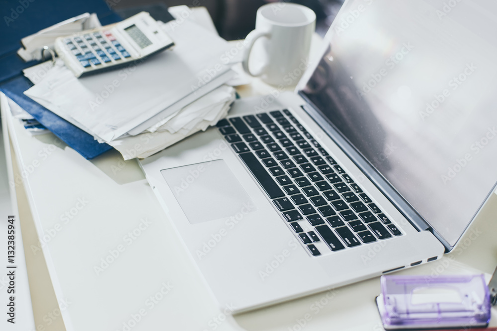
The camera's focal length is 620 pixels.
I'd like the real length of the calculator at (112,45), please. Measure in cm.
My estimate is 15.6 cm.
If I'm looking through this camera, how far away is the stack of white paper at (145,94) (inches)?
It's roughly 32.2 in from the lens.
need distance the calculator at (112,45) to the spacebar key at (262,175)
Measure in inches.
12.3 in
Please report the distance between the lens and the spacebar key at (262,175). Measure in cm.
About 74.2 cm.
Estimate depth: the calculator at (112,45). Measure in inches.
Its depth is about 34.7 in.
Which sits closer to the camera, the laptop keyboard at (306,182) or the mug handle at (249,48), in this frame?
Closer: the laptop keyboard
